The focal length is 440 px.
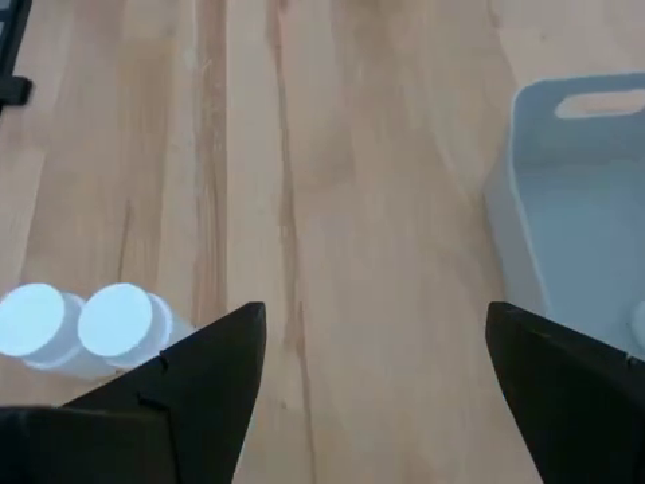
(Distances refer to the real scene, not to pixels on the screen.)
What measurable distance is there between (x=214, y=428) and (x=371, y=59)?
0.343m

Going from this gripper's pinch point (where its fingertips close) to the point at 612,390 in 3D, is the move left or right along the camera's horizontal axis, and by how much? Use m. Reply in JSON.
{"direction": "right", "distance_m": 0.030}

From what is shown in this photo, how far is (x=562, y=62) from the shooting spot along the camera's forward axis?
0.349 metres

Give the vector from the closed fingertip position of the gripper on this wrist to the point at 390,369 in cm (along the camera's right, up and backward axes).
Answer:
(2.7, -5.6, -14.6)

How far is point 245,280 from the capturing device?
0.282 meters

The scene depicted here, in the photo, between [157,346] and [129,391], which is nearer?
[129,391]

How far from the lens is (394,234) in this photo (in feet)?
0.957

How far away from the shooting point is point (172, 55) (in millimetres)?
370

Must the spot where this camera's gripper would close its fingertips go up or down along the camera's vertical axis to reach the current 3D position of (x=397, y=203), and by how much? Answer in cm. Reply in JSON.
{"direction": "up", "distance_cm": 4.6}

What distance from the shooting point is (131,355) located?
0.202 m

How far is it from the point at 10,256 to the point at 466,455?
31.6cm

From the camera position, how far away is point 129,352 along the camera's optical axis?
19.9cm

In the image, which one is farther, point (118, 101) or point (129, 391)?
point (118, 101)

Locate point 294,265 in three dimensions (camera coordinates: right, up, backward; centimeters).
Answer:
(-1.8, -1.5, -28.5)

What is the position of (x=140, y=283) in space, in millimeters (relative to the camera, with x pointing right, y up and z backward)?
(-118, -27, -285)

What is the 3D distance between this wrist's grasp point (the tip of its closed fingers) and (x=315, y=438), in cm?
16.1

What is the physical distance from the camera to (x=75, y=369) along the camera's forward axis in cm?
22.9

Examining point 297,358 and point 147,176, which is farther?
point 147,176

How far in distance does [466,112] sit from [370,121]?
0.075 meters

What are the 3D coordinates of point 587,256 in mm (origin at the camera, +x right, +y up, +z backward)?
(173, -9, -278)

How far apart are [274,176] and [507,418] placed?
0.215 metres

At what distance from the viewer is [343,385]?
252 mm

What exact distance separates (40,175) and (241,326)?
311 millimetres

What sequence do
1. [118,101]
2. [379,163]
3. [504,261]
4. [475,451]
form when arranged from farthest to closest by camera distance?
[118,101] > [379,163] > [504,261] > [475,451]

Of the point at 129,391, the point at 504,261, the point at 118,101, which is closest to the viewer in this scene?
the point at 129,391

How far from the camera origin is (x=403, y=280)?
27.8 cm

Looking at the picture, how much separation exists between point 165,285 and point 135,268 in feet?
0.085
